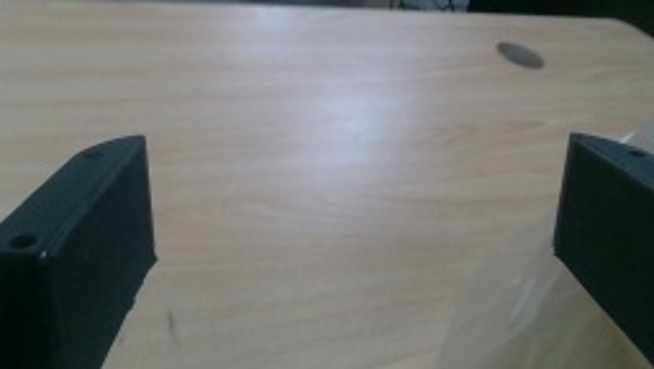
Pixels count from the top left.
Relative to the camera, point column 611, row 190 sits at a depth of 3.5 inches.
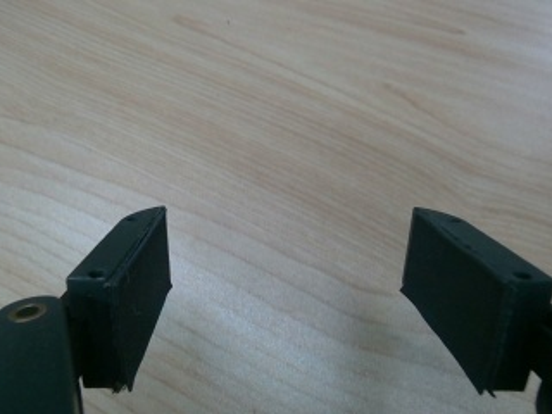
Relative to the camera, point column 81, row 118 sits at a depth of 6.4 inches.
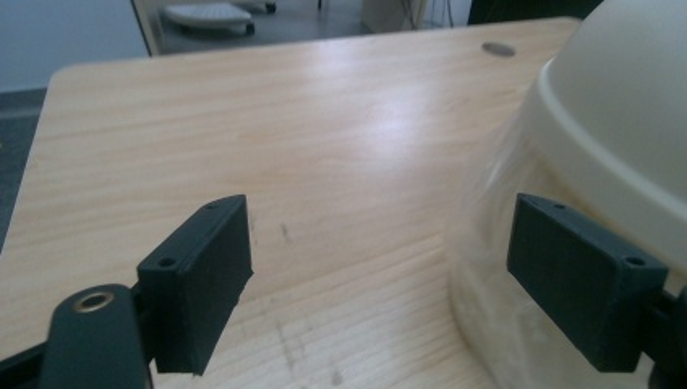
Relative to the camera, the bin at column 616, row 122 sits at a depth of 4.1 inches.
